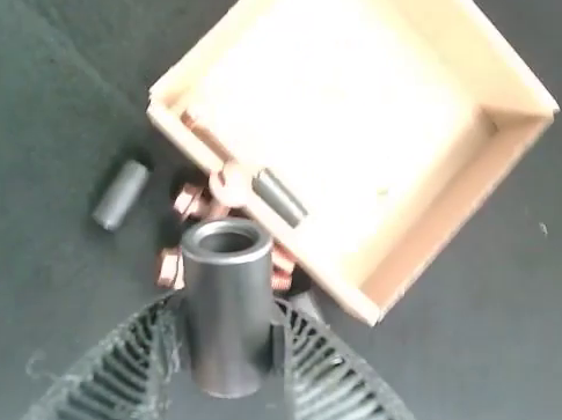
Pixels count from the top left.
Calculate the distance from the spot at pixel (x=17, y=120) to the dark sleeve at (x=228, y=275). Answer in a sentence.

Going straight from the spot at pixel (x=17, y=120) to the dark sleeve at (x=228, y=275) covers 8.1 inches.

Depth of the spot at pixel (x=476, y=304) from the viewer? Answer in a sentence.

The spot at pixel (x=476, y=304) appears at a camera distance of 12.7 inches.

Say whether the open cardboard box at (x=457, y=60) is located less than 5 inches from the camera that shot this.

no

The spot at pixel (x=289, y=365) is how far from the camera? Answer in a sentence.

From the lens, the spot at pixel (x=289, y=365) is about 4.1 inches away.

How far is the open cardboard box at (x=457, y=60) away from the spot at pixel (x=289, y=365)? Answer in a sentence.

The vector from the open cardboard box at (x=457, y=60) to the spot at pixel (x=289, y=365) has a length of 10.1 inches.

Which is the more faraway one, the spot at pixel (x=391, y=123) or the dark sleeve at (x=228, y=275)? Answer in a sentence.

Out of the spot at pixel (x=391, y=123) and the dark sleeve at (x=228, y=275), the one further from the camera is the spot at pixel (x=391, y=123).

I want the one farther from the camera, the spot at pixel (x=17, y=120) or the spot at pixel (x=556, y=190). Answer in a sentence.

When the spot at pixel (x=17, y=120) and the spot at pixel (x=556, y=190) are compared by camera distance, the farther is the spot at pixel (x=556, y=190).

